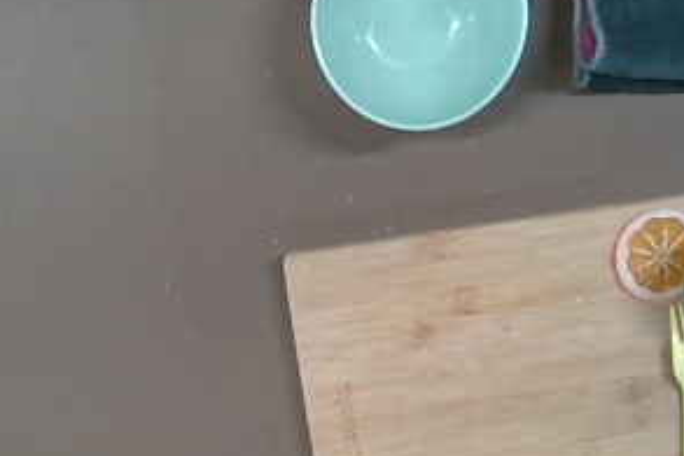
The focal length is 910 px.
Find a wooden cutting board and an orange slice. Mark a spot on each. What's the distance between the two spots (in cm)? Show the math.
Wooden cutting board: at (491, 391), depth ≈ 58.4 cm
Orange slice: at (657, 251), depth ≈ 55.7 cm
Offset in the image plane ≈ 13.2 cm
Depth offset = 58.4 - 55.7 = 2.7 cm
Straight-line distance = √(offset in the image plane² + depth offset²) = √(13.2² + 2.7²) = 13.5 cm
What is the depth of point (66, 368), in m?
0.603
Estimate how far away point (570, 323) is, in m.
0.573
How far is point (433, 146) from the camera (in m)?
0.564
